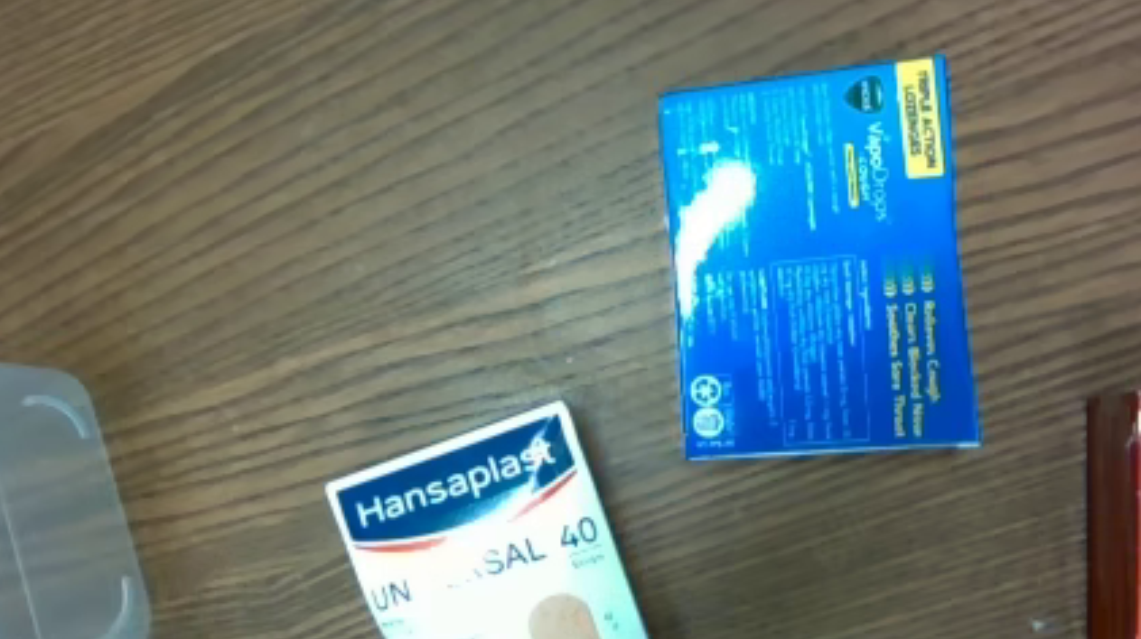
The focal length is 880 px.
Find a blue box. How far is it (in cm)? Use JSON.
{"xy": [827, 369], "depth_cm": 25.4}
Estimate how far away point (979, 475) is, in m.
0.271
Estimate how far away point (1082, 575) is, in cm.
26.4
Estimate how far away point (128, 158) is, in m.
0.337
